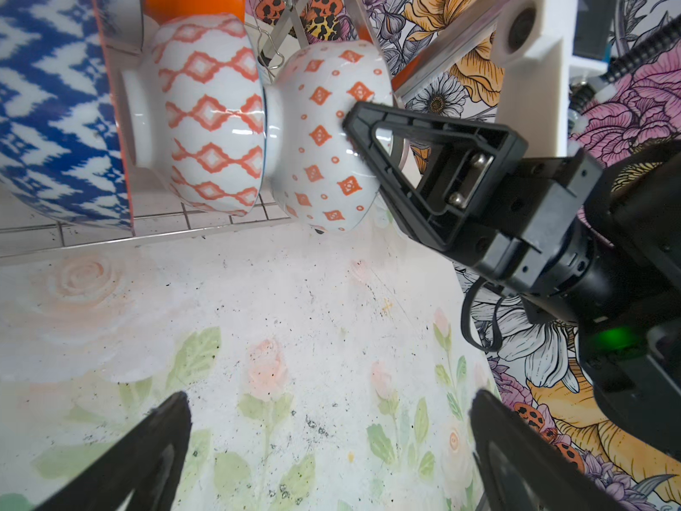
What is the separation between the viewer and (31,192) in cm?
10.9

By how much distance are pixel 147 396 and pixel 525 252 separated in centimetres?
24.6

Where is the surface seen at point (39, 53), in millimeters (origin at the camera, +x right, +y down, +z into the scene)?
(-100, -63, 90)

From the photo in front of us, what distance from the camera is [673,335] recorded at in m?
0.17

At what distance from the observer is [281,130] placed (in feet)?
0.51

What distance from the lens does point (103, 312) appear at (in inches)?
7.65

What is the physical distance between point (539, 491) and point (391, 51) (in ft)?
2.24

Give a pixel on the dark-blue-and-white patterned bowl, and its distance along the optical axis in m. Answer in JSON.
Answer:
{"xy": [35, 111], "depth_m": 0.093}

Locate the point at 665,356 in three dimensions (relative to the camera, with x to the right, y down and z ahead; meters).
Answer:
(0.178, 0.051, 0.165)

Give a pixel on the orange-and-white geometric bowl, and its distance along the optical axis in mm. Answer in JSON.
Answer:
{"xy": [207, 115], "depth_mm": 138}

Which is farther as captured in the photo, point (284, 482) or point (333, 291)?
point (333, 291)

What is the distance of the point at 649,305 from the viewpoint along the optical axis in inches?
6.89

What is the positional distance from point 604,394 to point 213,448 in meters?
0.26

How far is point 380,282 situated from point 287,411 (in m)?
0.21

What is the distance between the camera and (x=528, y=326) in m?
0.59

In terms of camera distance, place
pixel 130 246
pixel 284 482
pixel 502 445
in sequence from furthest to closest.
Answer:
pixel 284 482 → pixel 130 246 → pixel 502 445

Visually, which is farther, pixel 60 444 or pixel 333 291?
pixel 333 291

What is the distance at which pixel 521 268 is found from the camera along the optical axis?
130 mm

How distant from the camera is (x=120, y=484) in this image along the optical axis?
0.06 meters
